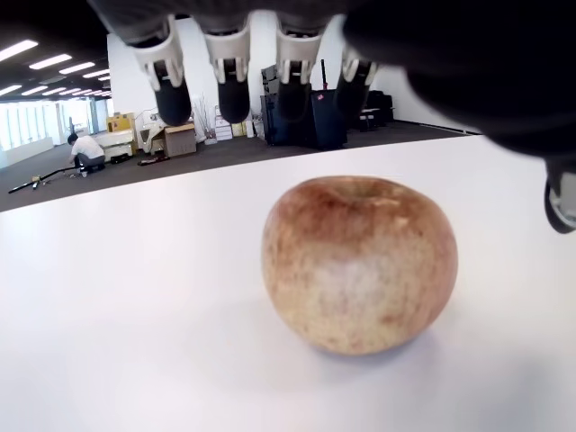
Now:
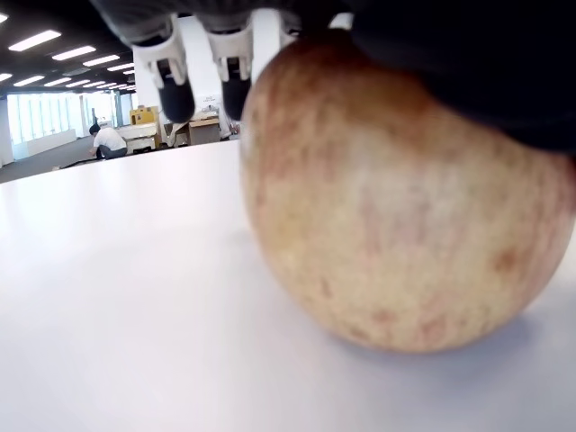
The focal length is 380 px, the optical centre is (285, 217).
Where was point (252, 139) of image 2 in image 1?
[270, 260]
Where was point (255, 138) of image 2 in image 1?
[271, 260]
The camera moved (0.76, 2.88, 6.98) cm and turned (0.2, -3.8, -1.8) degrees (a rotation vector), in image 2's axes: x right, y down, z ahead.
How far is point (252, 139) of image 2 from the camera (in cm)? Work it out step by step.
Match in image 1: (270, 260)
Lens distortion: small
With the camera's turn undone = (270, 260) rotated by (-0.2, 3.8, 1.8) degrees = (294, 261)
Shift in y = 261 − 139 = 122 px
Pixels from centre = 261 − 217 = 44 px
Depth = (focal length × move down − pixels from centre × move ahead) ÷ shift = (380 × 2.88 − 44 × 6.98) ÷ 122 = (1094.4 − 307.12) ÷ 122 = 787.28 ÷ 122 = 6.5 cm
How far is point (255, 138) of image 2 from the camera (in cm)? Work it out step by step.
Match in image 1: (271, 260)
Lens distortion: small
With the camera's turn undone = (271, 260) rotated by (-0.2, 3.8, 1.8) degrees = (295, 261)
Shift in y = 261 − 138 = 123 px
Pixels from centre = 261 − 217 = 44 px
Depth = (focal length × move down − pixels from centre × move ahead) ÷ shift = (380 × 2.88 − 44 × 6.98) ÷ 123 = (1094.4 − 307.12) ÷ 123 = 787.28 ÷ 123 = 6.4 cm
